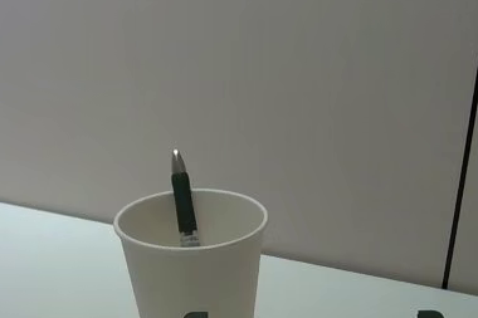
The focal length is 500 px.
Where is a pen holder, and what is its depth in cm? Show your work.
Pixel: (210, 278)
Opposite edges: (132, 283), (254, 298)
Size in the image = sqrt((254 - 132)^2 + (298 - 283)^2) = 123 px
True size ≈ 7.1 cm
Depth = focal length * true size / size in the image = 500 * 7.1 / 123 = 28.9 cm
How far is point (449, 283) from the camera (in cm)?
44.1
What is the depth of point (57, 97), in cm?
51.3
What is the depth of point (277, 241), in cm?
48.7
